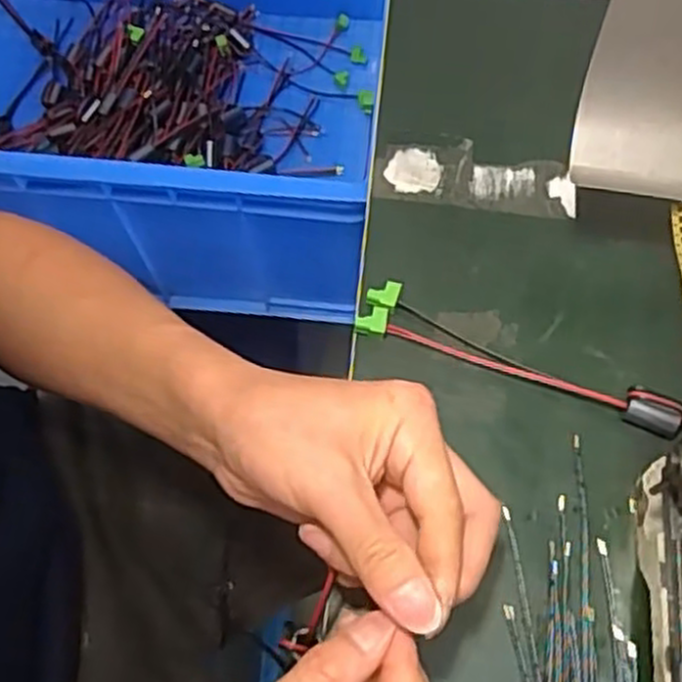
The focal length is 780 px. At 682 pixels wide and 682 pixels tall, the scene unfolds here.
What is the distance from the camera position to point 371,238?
48.4 cm

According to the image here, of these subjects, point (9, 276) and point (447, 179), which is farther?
point (447, 179)

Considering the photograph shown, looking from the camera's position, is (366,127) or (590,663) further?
(366,127)

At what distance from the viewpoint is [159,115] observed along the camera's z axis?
0.792 m

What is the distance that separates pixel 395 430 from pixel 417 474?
0.79 inches

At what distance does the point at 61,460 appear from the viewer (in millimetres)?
563

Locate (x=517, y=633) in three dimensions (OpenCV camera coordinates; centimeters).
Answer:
(8.7, 14.4, 38.8)

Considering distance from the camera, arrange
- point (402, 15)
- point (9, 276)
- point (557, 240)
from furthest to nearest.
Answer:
point (402, 15) → point (557, 240) → point (9, 276)

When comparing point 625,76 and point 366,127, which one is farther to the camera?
point 366,127

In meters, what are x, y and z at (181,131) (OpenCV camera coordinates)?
(-0.163, -0.215, 0.796)

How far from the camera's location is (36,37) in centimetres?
85.6

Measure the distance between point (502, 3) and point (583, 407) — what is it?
305 mm

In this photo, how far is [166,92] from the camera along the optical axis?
79.0 cm

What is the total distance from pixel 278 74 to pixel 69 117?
0.738ft

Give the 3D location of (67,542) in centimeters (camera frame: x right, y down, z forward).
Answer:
(-16.8, 12.3, 48.8)

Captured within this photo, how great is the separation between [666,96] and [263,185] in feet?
0.857

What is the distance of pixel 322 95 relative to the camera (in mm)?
837

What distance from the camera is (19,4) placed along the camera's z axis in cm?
89.1

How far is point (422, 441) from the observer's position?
0.328 meters

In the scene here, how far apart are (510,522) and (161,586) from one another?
26.5 cm

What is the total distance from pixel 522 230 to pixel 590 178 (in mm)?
80

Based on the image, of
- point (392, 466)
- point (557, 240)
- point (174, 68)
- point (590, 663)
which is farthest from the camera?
point (174, 68)

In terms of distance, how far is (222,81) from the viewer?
0.829 m
